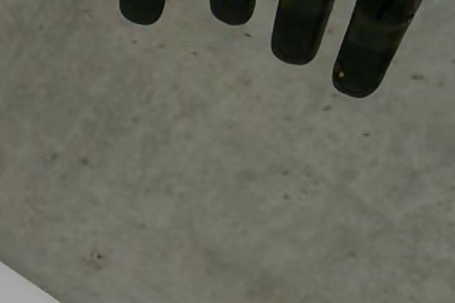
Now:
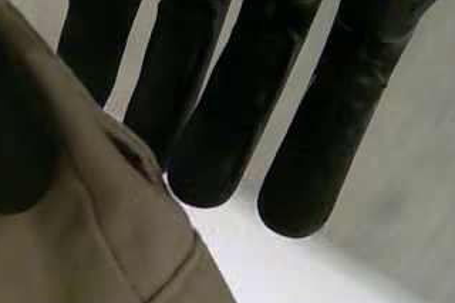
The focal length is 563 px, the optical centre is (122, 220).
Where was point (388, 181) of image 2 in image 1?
[94, 245]
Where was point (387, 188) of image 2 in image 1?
[93, 250]
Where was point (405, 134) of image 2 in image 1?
[107, 210]
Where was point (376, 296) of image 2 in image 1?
out of view
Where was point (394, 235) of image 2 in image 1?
[97, 286]
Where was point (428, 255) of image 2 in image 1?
out of view
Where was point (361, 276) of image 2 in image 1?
out of view
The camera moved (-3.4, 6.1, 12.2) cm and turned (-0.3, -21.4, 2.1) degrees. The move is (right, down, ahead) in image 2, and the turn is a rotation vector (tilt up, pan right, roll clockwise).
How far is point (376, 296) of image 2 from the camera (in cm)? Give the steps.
In image 1: out of view, so can't triangulate
Depth ≈ 50.0 cm
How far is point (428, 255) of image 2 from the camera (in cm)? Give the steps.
In image 1: out of view, so can't triangulate
Depth ≈ 53.2 cm
